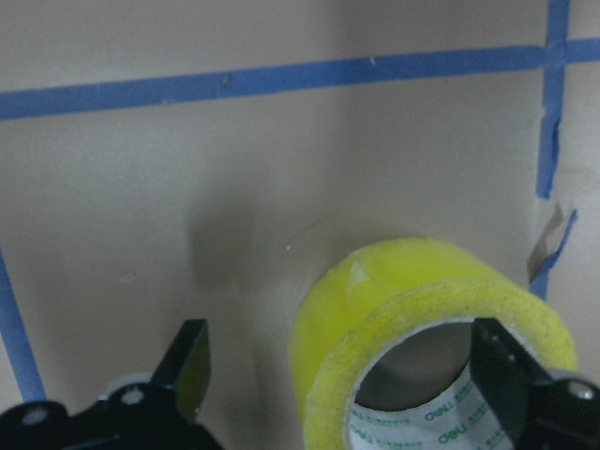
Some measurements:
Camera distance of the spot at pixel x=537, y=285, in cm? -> Estimated at 21.6 centimetres.
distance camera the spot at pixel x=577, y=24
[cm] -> Somewhere near 18.3 centimetres.
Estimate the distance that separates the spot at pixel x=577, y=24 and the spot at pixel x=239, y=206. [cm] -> That's roughly 16.1 centimetres.
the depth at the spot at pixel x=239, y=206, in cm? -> 18.4 centimetres from the camera.
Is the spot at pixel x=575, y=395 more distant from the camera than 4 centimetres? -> yes
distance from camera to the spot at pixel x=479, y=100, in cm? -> The spot at pixel x=479, y=100 sits about 18.6 centimetres away.
